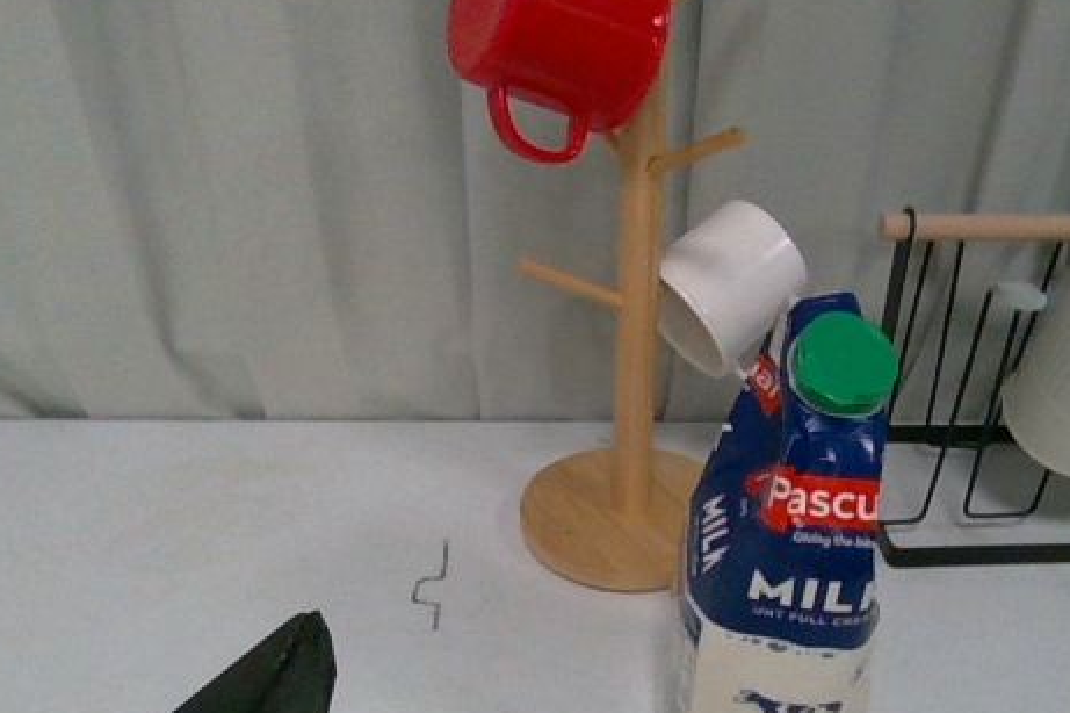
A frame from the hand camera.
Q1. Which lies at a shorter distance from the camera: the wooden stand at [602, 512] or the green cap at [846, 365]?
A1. The green cap is the nearer one.

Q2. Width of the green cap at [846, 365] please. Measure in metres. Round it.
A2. Best guess: 0.03 metres.

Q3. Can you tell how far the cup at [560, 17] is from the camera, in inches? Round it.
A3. Roughly 14 inches.

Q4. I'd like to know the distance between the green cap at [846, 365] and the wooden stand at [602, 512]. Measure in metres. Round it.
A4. Around 0.27 metres.

